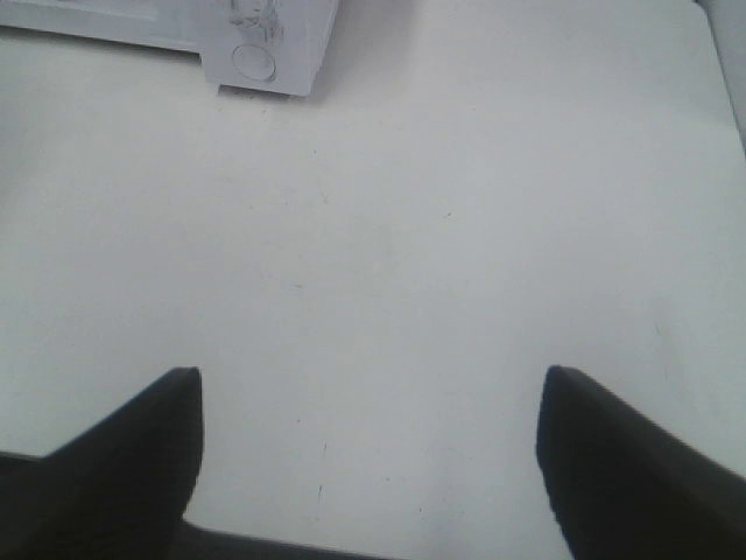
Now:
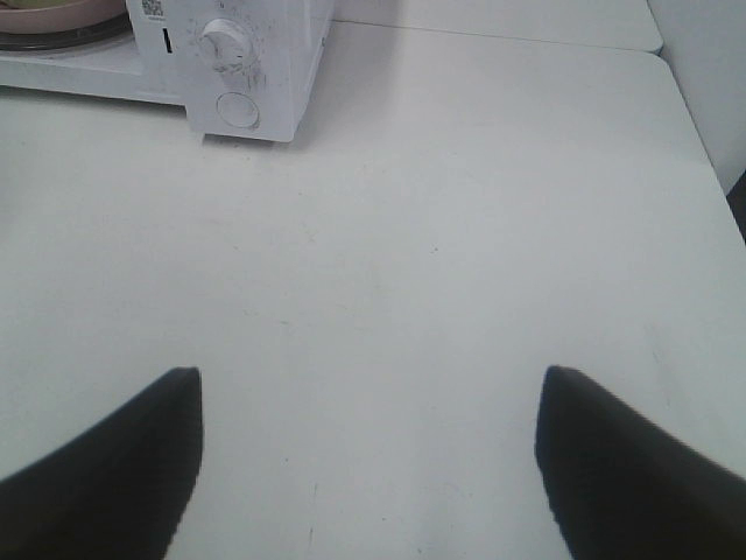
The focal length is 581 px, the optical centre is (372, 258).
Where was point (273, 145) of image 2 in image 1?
[289, 97]
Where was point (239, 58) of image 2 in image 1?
[256, 12]
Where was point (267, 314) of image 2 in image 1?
[282, 276]
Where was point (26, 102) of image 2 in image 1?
[39, 44]
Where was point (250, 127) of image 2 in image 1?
[266, 80]
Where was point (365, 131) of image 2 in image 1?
[383, 83]
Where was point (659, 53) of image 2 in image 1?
[697, 1]
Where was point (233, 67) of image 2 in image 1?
[250, 20]
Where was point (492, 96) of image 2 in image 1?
[517, 46]
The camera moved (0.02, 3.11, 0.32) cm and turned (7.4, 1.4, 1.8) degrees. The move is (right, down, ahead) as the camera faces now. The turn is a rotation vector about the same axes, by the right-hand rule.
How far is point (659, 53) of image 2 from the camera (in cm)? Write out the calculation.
Match in image 1: (697, 1)
Lens distortion: small
Corrected for the turn = (697, 1) rotated by (-7.4, -1.4, -1.8) degrees = (657, 80)
Disparity in y = 80 - 53 = 27 px
Pixels from centre = 80 - 258 = -178 px
Depth = (focal length · move down - pixels from centre · move ahead) / disparity = (581 · 3.11 - (-178) · 0.32) / 27 = (1806.91 - (-56.96)) / 27 = 1863.87 / 27 = 69.0 cm
